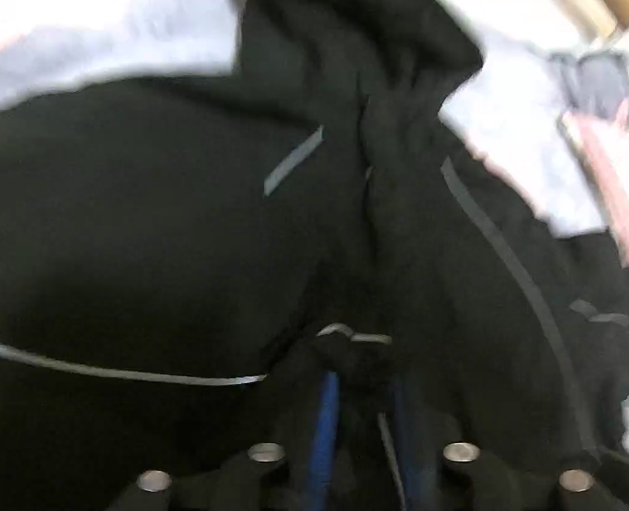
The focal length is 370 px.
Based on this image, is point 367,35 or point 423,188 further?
point 367,35

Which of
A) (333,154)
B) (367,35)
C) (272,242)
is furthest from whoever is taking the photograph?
(367,35)

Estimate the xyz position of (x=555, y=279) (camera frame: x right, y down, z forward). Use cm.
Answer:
(20.5, 1.8, 27.3)

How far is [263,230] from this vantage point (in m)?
0.17

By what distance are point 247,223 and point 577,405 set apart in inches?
10.42

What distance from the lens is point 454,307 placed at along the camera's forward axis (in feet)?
0.68

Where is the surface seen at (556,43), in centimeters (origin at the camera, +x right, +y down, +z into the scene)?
(52.6, -50.3, 62.5)

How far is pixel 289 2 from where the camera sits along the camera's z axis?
0.25 m

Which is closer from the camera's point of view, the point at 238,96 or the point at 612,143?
the point at 238,96

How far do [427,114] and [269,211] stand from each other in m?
0.18

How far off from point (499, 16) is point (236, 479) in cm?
84.0

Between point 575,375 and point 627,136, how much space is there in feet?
2.04

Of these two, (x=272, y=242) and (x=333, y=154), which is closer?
(x=272, y=242)

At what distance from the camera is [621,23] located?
0.51 metres

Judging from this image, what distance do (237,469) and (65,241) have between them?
0.11 m

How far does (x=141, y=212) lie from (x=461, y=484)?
0.482 ft

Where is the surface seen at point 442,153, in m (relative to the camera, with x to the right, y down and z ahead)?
(0.098, -0.080, 0.272)

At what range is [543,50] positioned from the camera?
64.6 centimetres

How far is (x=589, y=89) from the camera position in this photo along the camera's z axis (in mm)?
593

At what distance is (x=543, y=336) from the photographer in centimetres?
23.2

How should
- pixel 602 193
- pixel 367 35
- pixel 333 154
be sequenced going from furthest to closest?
pixel 602 193
pixel 367 35
pixel 333 154

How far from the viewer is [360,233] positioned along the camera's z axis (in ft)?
0.68

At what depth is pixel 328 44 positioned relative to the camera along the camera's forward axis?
0.823 feet
